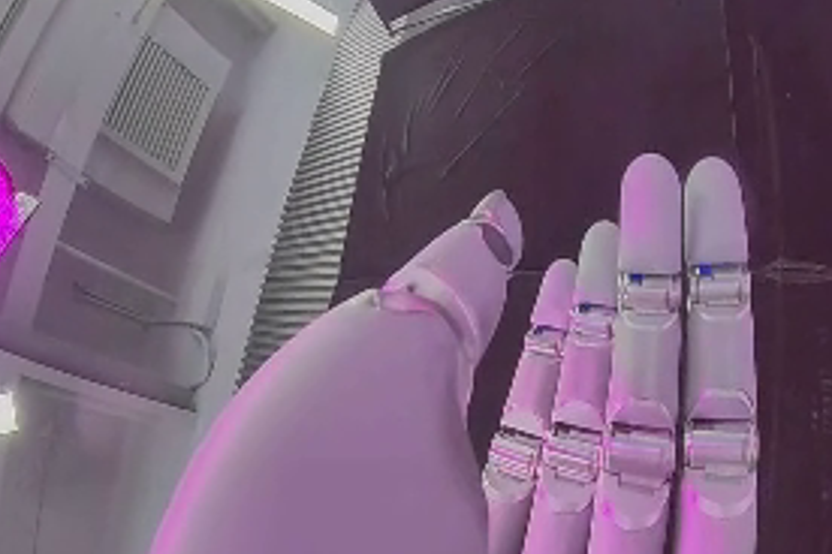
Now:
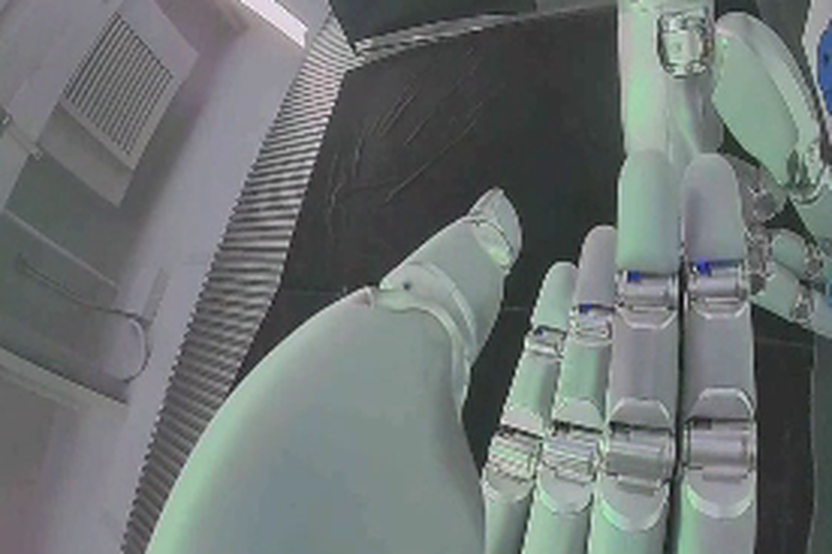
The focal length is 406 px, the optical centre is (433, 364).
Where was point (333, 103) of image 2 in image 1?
[374, 87]
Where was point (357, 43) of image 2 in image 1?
[392, 23]
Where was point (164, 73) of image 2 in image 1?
[200, 86]
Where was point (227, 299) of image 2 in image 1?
[287, 297]
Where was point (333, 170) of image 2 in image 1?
[383, 152]
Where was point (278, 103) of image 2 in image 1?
[318, 97]
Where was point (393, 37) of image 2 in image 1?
[429, 10]
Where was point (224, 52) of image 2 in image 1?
[256, 56]
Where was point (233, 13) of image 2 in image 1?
[260, 16]
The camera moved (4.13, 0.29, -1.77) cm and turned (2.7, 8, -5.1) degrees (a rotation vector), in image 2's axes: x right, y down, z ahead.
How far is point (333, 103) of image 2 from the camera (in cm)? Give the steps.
Same point in image 1: (374, 87)
Lens distortion: too large to triangulate
Estimated depth ≈ 137.1 cm
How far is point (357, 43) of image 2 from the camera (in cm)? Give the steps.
Same point in image 1: (392, 23)
Lens distortion: too large to triangulate
Estimated depth ≈ 134.1 cm
